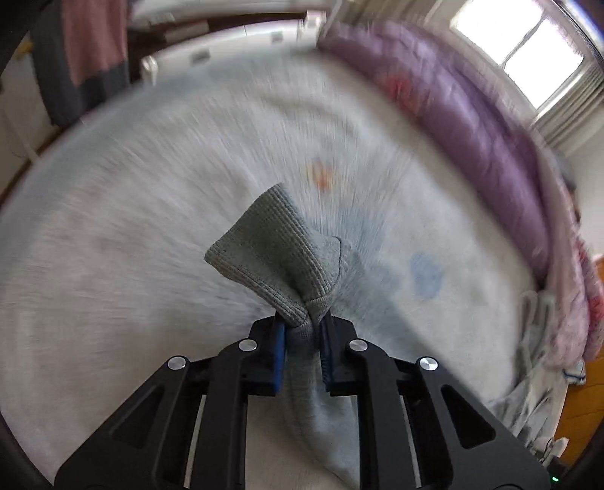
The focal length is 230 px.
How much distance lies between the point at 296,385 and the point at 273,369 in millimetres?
72

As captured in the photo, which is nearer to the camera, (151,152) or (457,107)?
(151,152)

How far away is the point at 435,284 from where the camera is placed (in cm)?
21.5

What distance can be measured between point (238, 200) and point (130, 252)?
3.57 inches

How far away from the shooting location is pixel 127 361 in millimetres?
105

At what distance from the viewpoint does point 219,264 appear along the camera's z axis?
94mm

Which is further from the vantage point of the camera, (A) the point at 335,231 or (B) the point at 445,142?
(B) the point at 445,142

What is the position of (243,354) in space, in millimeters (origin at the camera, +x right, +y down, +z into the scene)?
(-20, 39, 72)

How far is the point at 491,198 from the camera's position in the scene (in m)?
0.33

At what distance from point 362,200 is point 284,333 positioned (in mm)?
160

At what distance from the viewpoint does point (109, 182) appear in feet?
0.44

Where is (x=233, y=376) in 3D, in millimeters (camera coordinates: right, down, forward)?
(-21, 41, 60)

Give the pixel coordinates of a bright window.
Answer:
[529,45]

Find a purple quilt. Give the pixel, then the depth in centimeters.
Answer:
(471, 124), 29.5 centimeters

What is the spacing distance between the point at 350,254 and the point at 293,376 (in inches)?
4.21

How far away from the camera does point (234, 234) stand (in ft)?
0.32

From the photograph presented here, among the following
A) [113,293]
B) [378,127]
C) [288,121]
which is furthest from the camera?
[378,127]

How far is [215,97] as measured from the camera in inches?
7.72

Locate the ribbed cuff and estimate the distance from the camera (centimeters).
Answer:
[270, 252], 9.9 centimeters

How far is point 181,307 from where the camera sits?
0.13m
